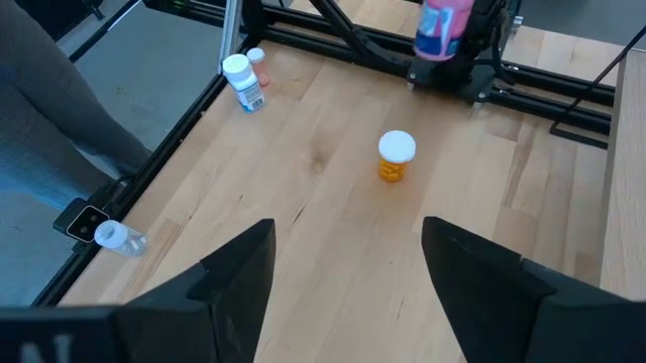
Q: How far sideways must you move the gripper to be aligned with the white cap near (397, 156)? (Unit: millimetres) Use signs: + is right.
A: +81
Q: In the direction the fingers point, how far is the white cap near (397, 156) ahead of the jaws? (Unit: millimetres)
A: 286
